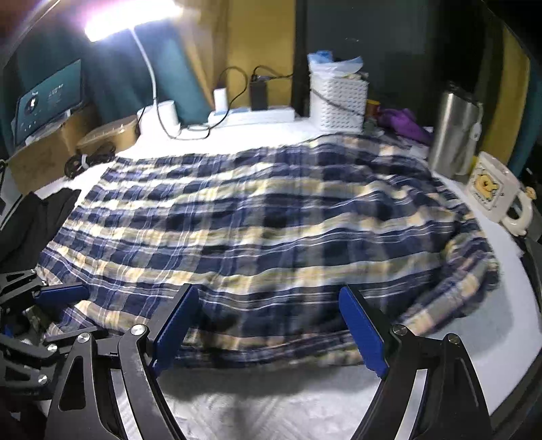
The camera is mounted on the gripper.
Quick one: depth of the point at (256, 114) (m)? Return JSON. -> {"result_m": 0.396}
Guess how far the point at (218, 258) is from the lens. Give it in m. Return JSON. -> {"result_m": 0.150}
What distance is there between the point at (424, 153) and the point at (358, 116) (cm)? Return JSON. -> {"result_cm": 15.3}
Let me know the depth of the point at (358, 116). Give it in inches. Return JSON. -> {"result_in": 13.6}
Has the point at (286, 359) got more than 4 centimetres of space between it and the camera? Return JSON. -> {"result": true}
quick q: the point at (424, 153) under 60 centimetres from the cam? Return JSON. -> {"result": true}
